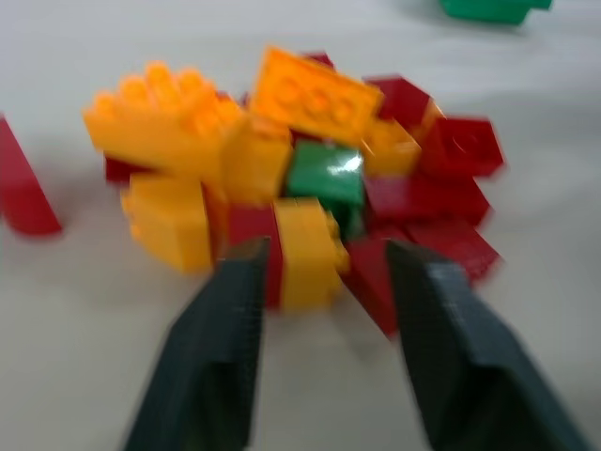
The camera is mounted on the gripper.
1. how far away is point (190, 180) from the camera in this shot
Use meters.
approx. 0.151m
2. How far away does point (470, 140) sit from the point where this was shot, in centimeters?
approx. 17.4cm
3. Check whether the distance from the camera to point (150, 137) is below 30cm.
yes
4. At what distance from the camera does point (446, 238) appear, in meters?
approx. 0.160m
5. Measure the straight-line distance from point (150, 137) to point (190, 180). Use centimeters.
approx. 2.2cm
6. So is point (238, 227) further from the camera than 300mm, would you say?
no
